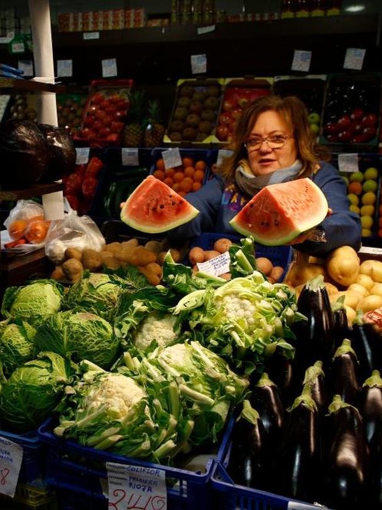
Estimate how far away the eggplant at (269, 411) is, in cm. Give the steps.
Endpoints: (256, 382), (280, 435)
Actual size ≈ 15.9 cm
Size in the image = √((280 − 256)² + (435 − 382)²) = 58 px
Focal length ≈ 560 px
Depth = focal length × actual size ÷ size in the image = 560 × 15.9 ÷ 58 = 153.5 cm
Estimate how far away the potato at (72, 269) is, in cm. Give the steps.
Endpoints: (69, 259), (77, 282)
Actual size ≈ 11.9 cm
Size in the image = √((77 − 69)² + (282 − 259)²) = 24 px
Depth = focal length × actual size ÷ size in the image = 560 × 11.9 ÷ 24 = 277.7 cm
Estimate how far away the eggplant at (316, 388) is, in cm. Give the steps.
Endpoints: (315, 361), (321, 411)
Actual size ≈ 14.1 cm
Size in the image = √((321 − 315)² + (411 − 361)²) = 50 px
Depth = focal length × actual size ÷ size in the image = 560 × 14.1 ÷ 50 = 157.9 cm
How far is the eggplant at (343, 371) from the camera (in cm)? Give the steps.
Endpoints: (344, 338), (348, 403)
Actual size ≈ 18.9 cm
Size in the image = √((348 − 344)² + (403 − 338)²) = 65 px
Depth = focal length × actual size ÷ size in the image = 560 × 18.9 ÷ 65 = 162.8 cm
